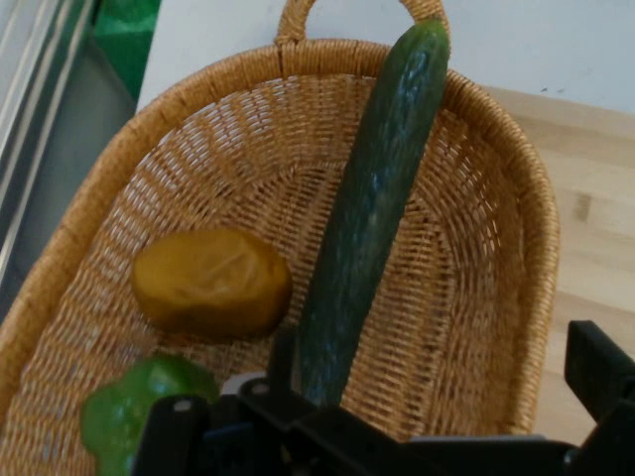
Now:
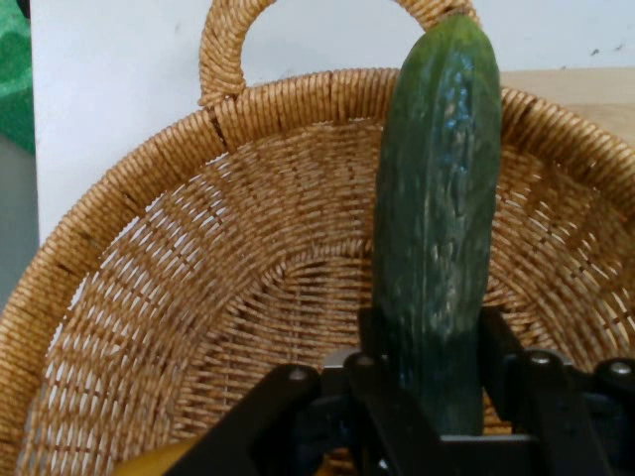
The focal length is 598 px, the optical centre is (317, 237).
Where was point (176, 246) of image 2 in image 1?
[230, 133]
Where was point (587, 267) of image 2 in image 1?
[482, 202]
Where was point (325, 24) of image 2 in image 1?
[373, 31]
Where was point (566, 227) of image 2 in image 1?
[475, 175]
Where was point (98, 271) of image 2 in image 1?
[180, 129]
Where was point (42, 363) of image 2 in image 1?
[132, 171]
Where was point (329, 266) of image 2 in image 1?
[325, 174]
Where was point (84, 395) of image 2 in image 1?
[148, 205]
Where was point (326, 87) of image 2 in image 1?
[353, 49]
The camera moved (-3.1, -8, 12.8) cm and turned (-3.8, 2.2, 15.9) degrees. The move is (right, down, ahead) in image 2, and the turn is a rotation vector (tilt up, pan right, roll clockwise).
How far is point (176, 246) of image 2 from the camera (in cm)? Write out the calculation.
In image 1: (230, 133)
Lens distortion: small
Corrected for the turn = (230, 133) rotated by (3.8, -2.2, -15.9) degrees = (174, 123)
Shift in y = 123 - 246 = -123 px
Pixels from centre = 123 - 237 = -114 px
Depth = (focal length * move down - pixels from centre * move ahead) / shift = (598 * (-8) - (-114) * 12.8) / (-123) = (-4784 - (-1459.2)) / (-123) = -3324.8 / (-123) = 27.0 cm
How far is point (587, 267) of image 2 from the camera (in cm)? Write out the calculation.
In image 1: (482, 202)
Lens distortion: small
Corrected for the turn = (482, 202) rotated by (3.8, -2.2, -15.9) degrees = (438, 122)
Shift in x = 438 - 587 = -149 px
Pixels from centre = 438 - 317 = 121 px
Depth = (focal length * move right - pixels from centre * move ahead) / shift = (598 * (-3.1) - 121 * 12.8) / (-149) = (-1853.8 - 1548.8) / (-149) = -3402.6 / (-149) = 22.8 cm
